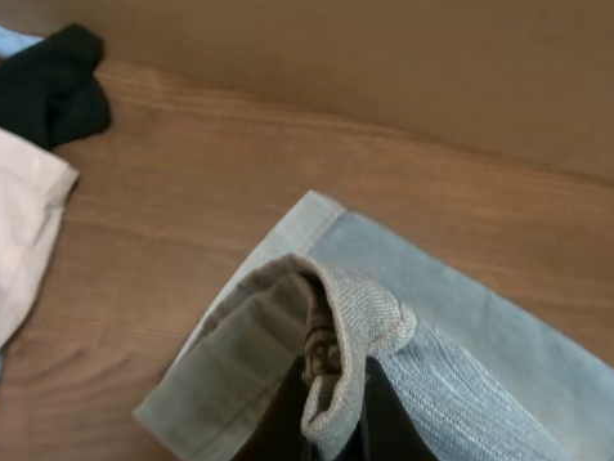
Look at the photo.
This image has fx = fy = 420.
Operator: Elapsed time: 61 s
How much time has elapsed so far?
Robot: 61 seconds
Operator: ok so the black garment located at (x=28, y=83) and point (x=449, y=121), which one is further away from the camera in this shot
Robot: point (x=449, y=121)
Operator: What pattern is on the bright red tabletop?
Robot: The surface is not bright red; it is brown with a wood-grain look.
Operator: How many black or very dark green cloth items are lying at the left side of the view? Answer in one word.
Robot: One
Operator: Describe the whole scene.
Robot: A dark gripper at the bottom of the view is pinching a bunched-up, pale grey-blue piece of fabric on a brown wood-grain surface. More fabric items, including a dark one and a pale pinkish one, lie at the left edge. A plain tan area runs along the top.
